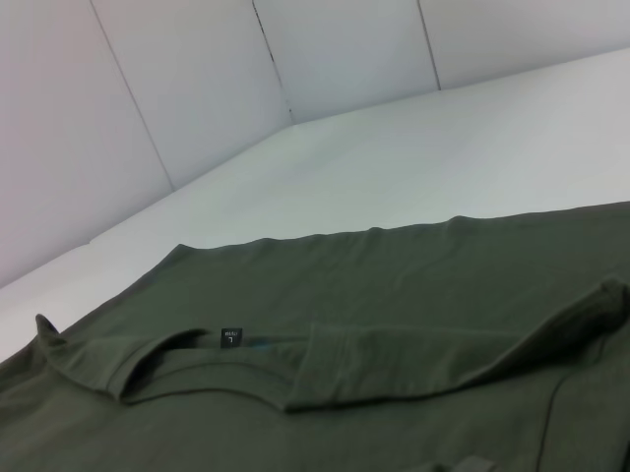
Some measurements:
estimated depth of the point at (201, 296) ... 22 inches
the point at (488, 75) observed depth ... 43 inches
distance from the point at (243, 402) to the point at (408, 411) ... 4 inches
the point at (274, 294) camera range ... 20 inches
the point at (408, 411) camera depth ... 12 inches
